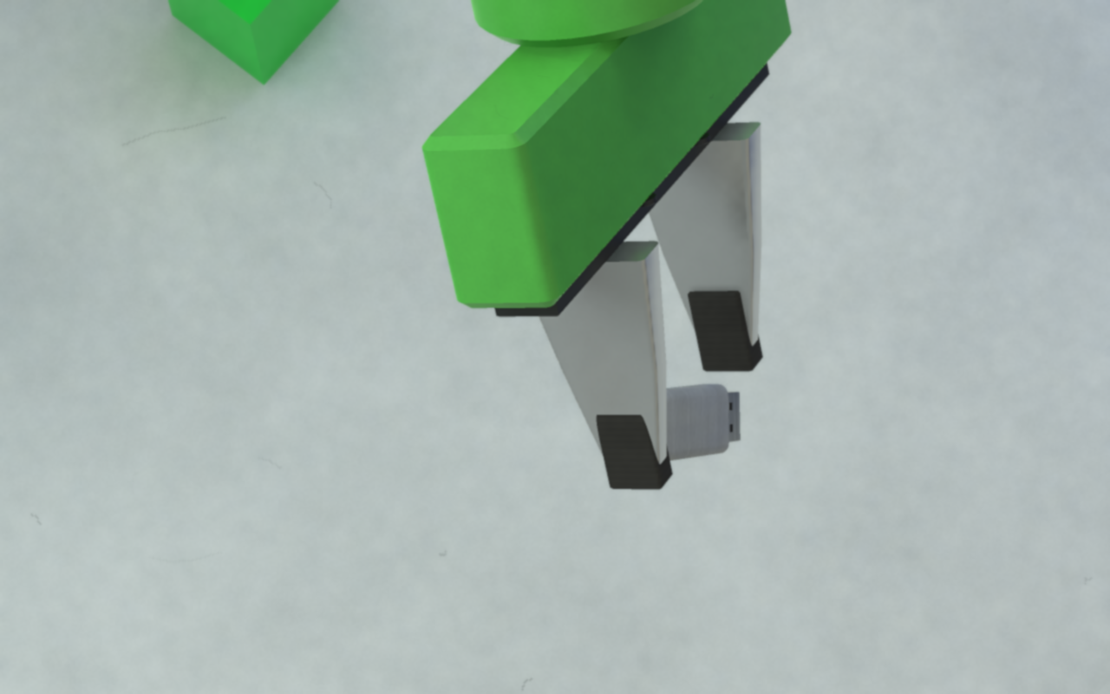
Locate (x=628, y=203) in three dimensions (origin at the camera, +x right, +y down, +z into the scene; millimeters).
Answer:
(16, -32, 943)

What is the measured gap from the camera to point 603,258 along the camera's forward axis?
0.942 m

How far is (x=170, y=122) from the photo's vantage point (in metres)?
1.333

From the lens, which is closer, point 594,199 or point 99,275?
point 594,199

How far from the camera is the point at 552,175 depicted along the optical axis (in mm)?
908

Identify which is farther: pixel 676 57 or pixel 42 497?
pixel 42 497

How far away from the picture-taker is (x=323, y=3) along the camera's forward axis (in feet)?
4.377

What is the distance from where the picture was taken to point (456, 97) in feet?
4.376

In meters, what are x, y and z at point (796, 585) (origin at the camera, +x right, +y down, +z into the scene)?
(0.073, 0.072, 1.282)

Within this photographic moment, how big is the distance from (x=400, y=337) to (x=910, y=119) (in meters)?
0.175

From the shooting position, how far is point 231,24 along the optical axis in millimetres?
1304

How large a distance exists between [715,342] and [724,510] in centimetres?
27.3

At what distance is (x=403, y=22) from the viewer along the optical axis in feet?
4.403

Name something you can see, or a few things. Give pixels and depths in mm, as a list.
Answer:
- plug (701, 420): 999 mm

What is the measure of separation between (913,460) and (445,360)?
148 mm

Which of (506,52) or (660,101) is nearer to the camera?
(660,101)

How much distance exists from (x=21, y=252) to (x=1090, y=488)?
340 millimetres

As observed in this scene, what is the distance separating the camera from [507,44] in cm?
133.9
